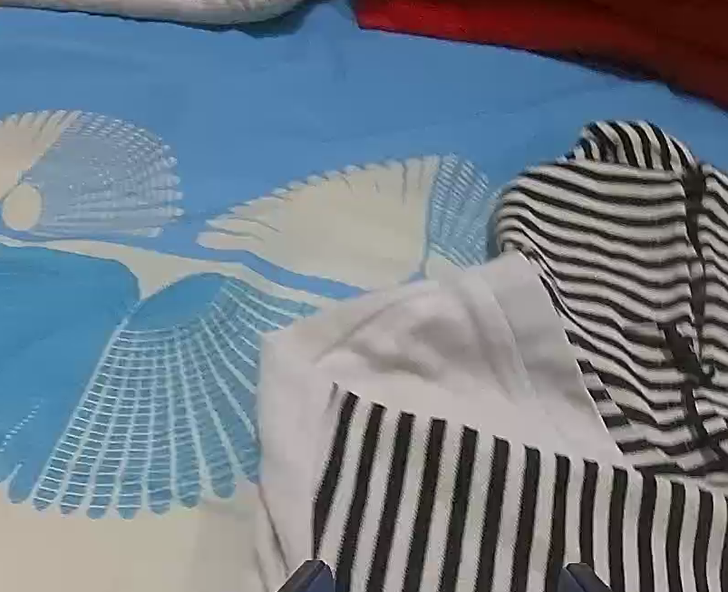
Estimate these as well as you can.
(1) Give me the range from the camera to the spot at pixel <198, 290>. (in inches) Tell me briefly.
Solution: Around 15.1 in.
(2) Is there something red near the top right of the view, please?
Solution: Yes, there is a red item near the top right.
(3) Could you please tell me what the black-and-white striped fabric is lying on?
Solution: A blue and cream patterned sheet
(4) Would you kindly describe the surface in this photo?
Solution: It is a fabric surface, like a bed sheet, in blue and cream with a shell-like pattern.
